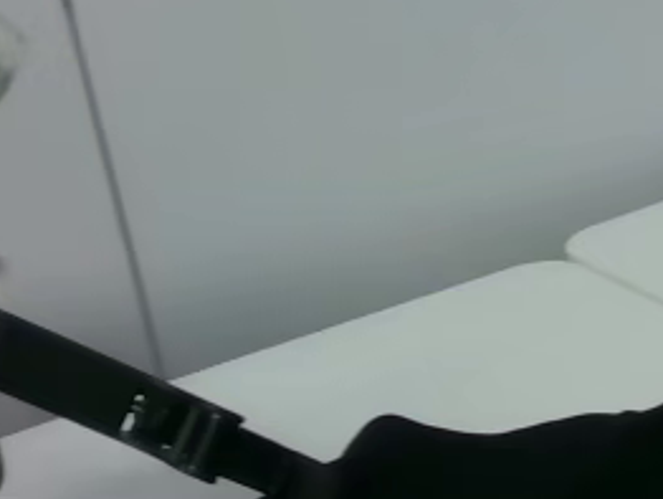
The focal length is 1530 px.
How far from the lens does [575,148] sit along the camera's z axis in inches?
34.32

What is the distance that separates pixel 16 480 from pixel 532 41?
14.19 inches

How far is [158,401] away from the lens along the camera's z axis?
21.80 inches

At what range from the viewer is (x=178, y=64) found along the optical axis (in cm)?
77.3

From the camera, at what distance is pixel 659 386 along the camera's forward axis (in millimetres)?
655

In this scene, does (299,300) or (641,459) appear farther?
(299,300)

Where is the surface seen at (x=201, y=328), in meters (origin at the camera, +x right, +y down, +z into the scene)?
(-0.069, 0.042, 0.820)

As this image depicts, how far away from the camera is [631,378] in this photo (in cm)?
66.9

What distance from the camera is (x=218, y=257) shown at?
2.661 feet

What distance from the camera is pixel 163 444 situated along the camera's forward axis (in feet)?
1.822

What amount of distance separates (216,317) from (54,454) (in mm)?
133

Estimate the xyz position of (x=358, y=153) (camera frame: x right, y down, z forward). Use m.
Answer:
(0.014, -0.052, 0.823)

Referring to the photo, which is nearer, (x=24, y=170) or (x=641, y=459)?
(x=641, y=459)

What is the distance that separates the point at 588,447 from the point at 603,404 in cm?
5.5

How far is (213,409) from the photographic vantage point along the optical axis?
0.568 metres

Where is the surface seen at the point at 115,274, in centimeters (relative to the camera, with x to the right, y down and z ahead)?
(-11.1, 1.3, 79.4)

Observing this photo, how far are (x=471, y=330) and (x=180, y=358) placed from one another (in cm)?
16.4

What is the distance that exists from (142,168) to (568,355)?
0.776ft

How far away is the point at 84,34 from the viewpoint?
2.466 ft

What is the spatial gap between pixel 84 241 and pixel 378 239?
16.1 cm
